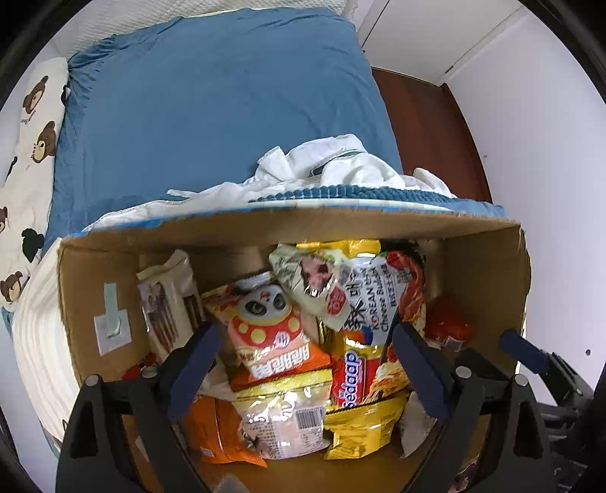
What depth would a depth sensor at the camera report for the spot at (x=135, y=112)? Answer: 0.459 m.
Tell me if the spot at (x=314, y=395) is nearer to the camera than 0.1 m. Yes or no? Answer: No.
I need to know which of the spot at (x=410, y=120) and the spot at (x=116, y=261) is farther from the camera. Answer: The spot at (x=410, y=120).
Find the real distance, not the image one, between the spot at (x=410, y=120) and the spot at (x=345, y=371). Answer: 1.615 m.
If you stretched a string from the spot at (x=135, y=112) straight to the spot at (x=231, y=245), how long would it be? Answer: 0.691 m.
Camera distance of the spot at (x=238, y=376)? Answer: 0.154 m.
